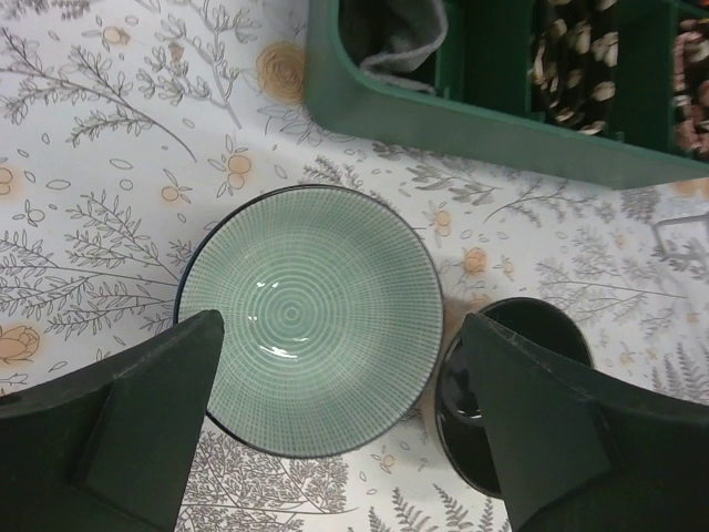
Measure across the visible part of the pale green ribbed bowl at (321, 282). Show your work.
Actual span ≈ 11.0 cm
Opposite edges: (272, 194), (357, 446)
Span in the image = √((357 - 272)² + (446 - 194)²) = 266 px
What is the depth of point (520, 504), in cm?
10.3
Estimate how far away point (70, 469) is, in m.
0.070
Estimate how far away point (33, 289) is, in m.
0.217
